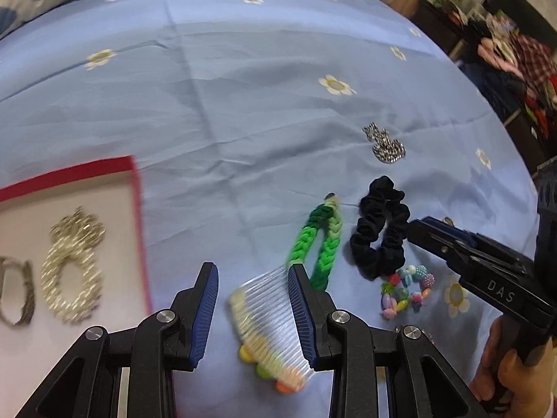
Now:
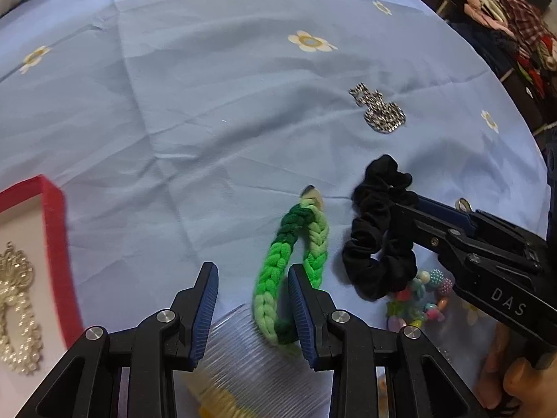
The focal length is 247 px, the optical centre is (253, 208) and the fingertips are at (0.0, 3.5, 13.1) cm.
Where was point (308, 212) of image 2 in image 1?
[329, 209]
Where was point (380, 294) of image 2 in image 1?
[376, 274]
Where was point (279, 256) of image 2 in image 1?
[308, 235]
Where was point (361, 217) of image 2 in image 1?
[364, 217]
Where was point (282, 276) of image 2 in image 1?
[310, 249]
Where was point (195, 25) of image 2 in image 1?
[247, 60]
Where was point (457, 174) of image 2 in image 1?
[445, 199]
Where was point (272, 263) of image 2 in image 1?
[303, 239]
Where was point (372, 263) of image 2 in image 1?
[371, 250]
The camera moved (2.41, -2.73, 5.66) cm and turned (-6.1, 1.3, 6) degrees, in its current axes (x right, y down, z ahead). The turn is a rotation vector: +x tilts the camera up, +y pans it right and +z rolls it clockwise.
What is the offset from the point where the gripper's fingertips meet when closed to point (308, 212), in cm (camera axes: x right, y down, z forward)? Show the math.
Same point in image 1: (329, 209)
Lens distortion: small
Corrected for the turn = (329, 209) rotated by (6.1, -1.3, -6) degrees = (322, 175)
Disparity in y = 175 - 212 = -37 px
Pixels from centre = 175 - 208 = -33 px
Depth = (focal length * move down - pixels from centre * move ahead) / disparity = (247 * (-2.73) - (-33) * 5.66) / (-37) = (-674.31 - (-186.78)) / (-37) = -487.53 / (-37) = 13.2 cm
Right of the camera = (x - centre x) * depth / focal length = (308 - 253) * 13.2 / 247 = 2.9 cm
Down from the camera = (y - centre y) * depth / focal length = (212 - 208) * 13.2 / 247 = 0.2 cm
Offset = (right, down, depth) - fingertips = (2.9, 0.2, 13.2) - (0.0, 3.5, 13.1) = (2.9, -3.3, 0.1) cm
Between the fingers? no
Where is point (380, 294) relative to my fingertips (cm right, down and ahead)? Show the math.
Same point in image 1: (376, 274)
Lens distortion: significant, but it mostly cancels in the depth
Corrected for the turn = (376, 274) rotated by (6.1, -1.3, -6) degrees = (371, 234)
Disparity in y = 234 - 294 = -60 px
Pixels from centre = 234 - 208 = 26 px
Depth = (focal length * move down - pixels from centre * move ahead) / disparity = (247 * (-2.73) - 26 * 5.66) / (-60) = (-674.31 - 147.16) / (-60) = -821.47 / (-60) = 13.7 cm
Right of the camera ≈ 8.3 cm
Down from the camera ≈ 5.6 cm
Offset = (right, down, depth) - fingertips = (8.3, 5.6, 13.7) - (0.0, 3.5, 13.1) = (8.3, 2.1, 0.6) cm
Between the fingers? no
